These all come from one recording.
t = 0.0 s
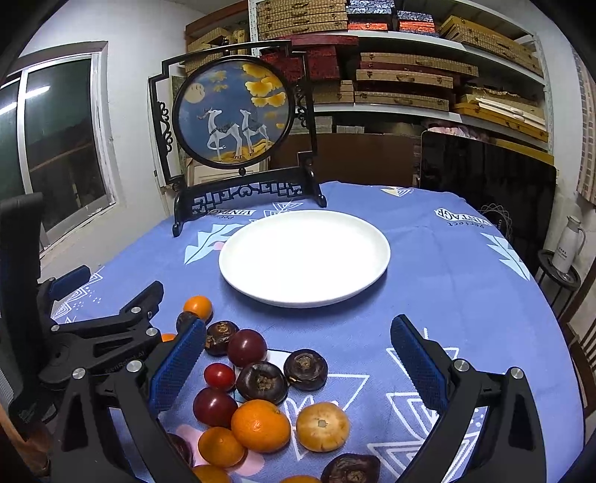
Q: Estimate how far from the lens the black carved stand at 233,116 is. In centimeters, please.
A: 46.9 centimeters
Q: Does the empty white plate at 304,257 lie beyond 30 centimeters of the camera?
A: yep
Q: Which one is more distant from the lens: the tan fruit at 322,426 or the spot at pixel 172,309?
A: the spot at pixel 172,309
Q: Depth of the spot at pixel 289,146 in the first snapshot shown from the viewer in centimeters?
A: 122.4 centimeters
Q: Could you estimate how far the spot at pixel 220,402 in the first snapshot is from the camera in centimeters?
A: 14.8 centimeters
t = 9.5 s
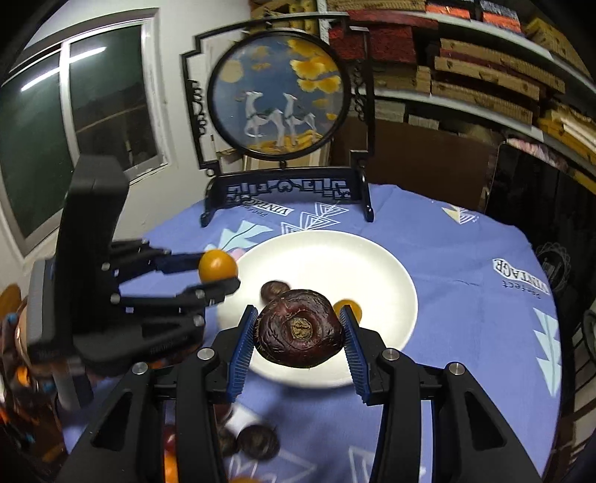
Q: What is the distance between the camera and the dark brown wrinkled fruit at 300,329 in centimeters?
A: 10.3 centimeters
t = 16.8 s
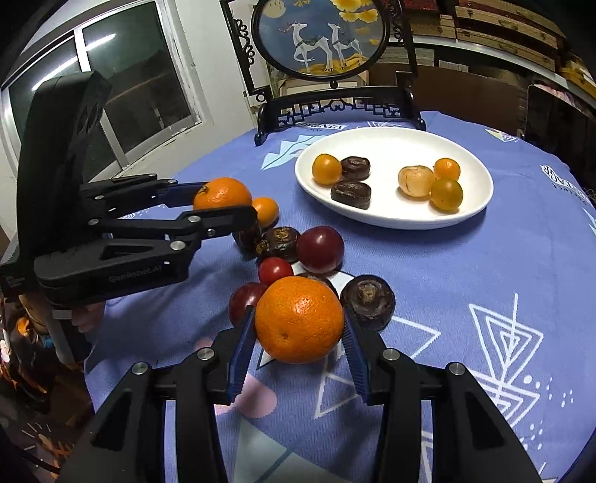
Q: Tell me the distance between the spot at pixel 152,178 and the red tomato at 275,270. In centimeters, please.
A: 12.9 centimeters
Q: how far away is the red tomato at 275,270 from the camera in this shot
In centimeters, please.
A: 18.0 centimeters
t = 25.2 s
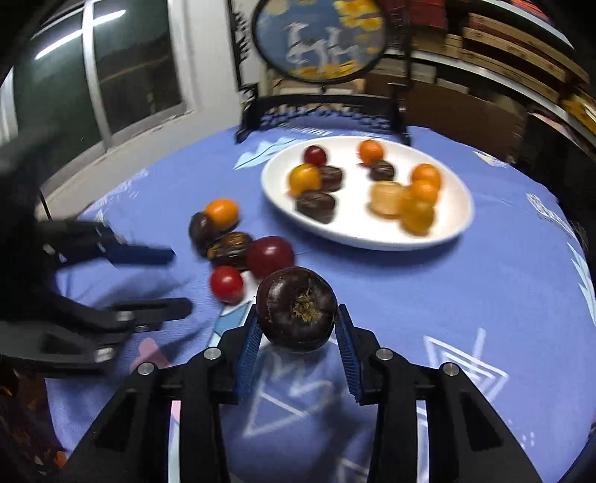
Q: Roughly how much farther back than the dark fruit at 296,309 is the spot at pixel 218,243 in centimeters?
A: 9.4 centimeters
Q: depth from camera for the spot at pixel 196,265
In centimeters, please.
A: 20.8 centimeters
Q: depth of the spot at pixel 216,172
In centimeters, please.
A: 35.1 centimeters
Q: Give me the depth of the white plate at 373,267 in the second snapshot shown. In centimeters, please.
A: 33.2 centimeters
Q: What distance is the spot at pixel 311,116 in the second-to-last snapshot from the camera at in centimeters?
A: 49.2 centimeters
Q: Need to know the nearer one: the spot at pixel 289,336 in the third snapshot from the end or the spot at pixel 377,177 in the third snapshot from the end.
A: the spot at pixel 289,336 in the third snapshot from the end
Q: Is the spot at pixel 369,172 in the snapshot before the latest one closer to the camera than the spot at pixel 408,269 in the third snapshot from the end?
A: yep
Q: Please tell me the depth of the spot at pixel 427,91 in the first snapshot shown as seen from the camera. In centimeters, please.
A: 85.4 centimeters
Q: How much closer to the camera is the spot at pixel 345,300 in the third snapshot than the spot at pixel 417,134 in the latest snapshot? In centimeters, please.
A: 31.8 centimeters
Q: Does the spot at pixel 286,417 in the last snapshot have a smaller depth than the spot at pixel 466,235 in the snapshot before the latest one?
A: yep
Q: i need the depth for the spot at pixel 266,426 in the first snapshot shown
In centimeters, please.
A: 12.5 centimeters
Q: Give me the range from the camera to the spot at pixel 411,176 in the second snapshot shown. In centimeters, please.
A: 100.1 centimeters
